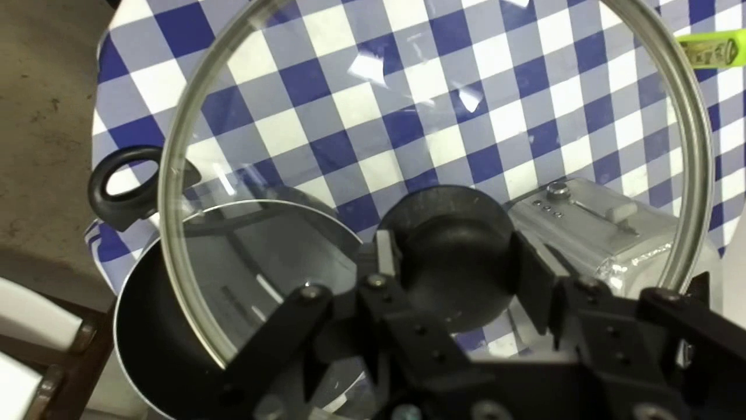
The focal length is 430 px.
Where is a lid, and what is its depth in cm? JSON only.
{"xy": [361, 101], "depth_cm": 47.3}
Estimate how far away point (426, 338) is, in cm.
9.4
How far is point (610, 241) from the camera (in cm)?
42.6
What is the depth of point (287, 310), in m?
0.110
